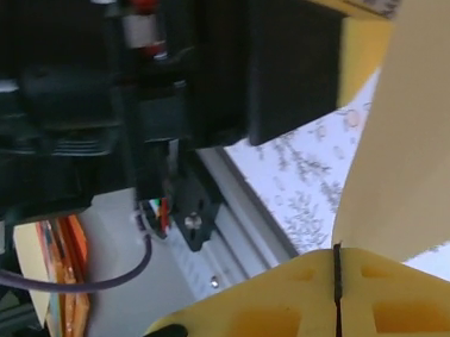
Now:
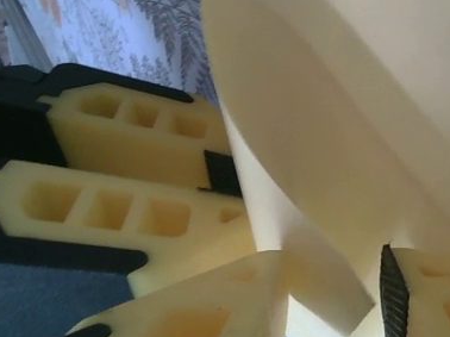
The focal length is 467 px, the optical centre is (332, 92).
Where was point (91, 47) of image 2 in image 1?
hidden
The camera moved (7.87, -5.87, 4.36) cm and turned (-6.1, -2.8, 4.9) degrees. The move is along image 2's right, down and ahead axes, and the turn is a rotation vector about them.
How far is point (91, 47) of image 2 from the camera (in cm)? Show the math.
In image 1: hidden, so can't triangulate
Depth by eye: about 27.7 cm
